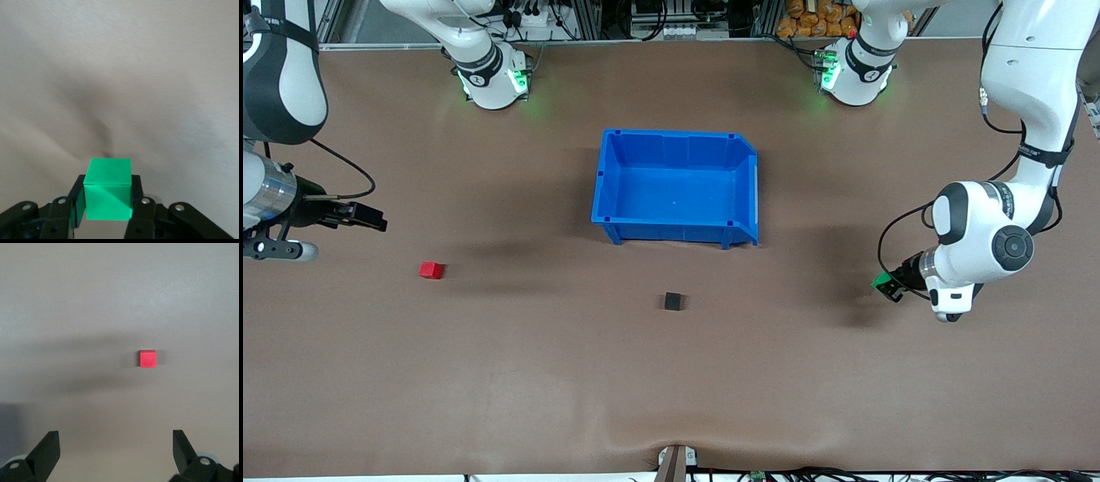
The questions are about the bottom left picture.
Query: Estimate depth: point (161, 351). Measure in centimetres. Return JSON.
Result: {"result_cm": 45.9}
Query: What's the depth to the red cube at pixel (148, 359) (centimetres)? Return JSON.
Result: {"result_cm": 43.2}
Query: The red cube at pixel (148, 359) is how far from point (161, 351) (centimetres)? Return JSON.
Result: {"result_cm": 4.9}
